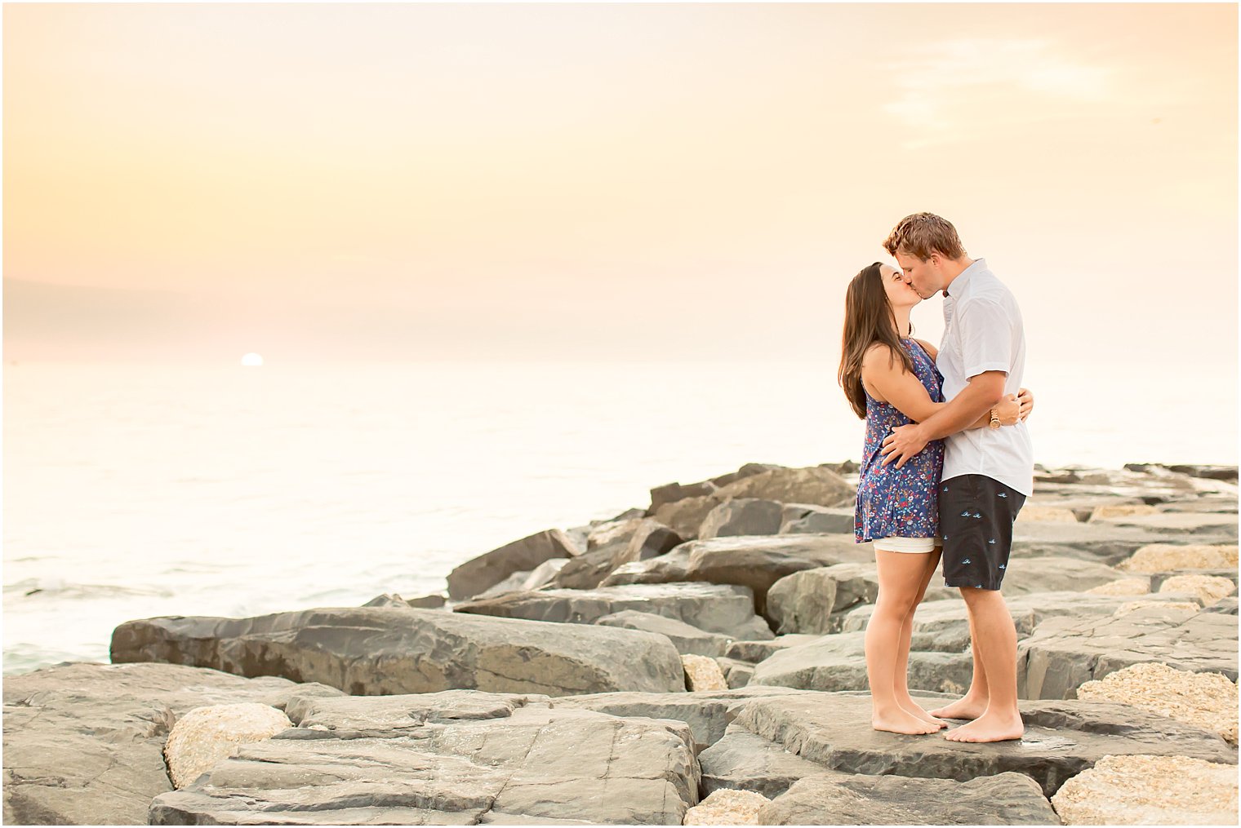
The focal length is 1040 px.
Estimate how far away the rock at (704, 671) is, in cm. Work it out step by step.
Endpoints: (681, 655), (727, 689)
Real span ≈ 35.5 cm
Apparent span = √((727 - 681)² + (689 - 655)²) = 57 px
Distance = focal length × real span / apparent span = 1040 × 35.5 / 57 = 647.7 cm
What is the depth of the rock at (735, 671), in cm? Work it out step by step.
Endpoints: (718, 664), (755, 664)
Real span ≈ 23.3 cm
Apparent span = 755 - 718 = 37 px
Distance = focal length × real span / apparent span = 1040 × 23.3 / 37 = 654.9 cm
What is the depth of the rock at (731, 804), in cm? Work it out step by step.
Endpoints: (682, 823), (769, 800)
Real span ≈ 33.2 cm
Apparent span = √((769 - 682)² + (823 - 800)²) = 90 px
Distance = focal length × real span / apparent span = 1040 × 33.2 / 90 = 383.6 cm
